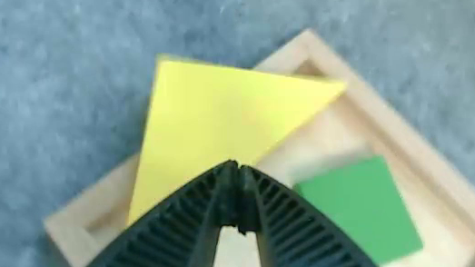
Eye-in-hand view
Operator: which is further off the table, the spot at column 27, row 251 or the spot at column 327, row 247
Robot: spot at column 327, row 247
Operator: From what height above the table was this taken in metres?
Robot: 0.150
